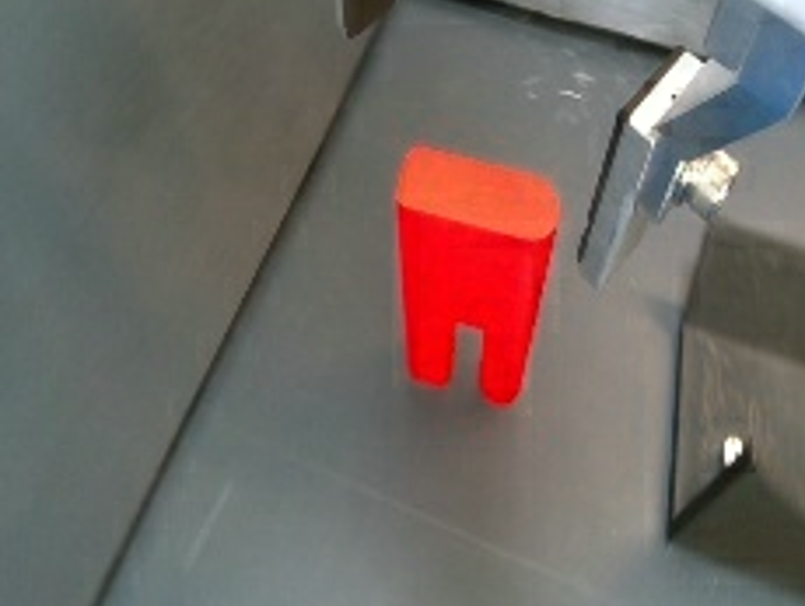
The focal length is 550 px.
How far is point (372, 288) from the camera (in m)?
0.28
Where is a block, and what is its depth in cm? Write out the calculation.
Pixel: (467, 274)
Edges: (400, 262), (544, 294)
Apparent size = sqrt((544 - 400)^2 + (294 - 262)^2) = 148 px
Physical size: about 5.2 cm
Depth = focal length * physical size / apparent size = 550 * 5.2 / 148 = 19.3 cm
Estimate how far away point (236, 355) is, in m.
0.26
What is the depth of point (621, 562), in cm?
22.3
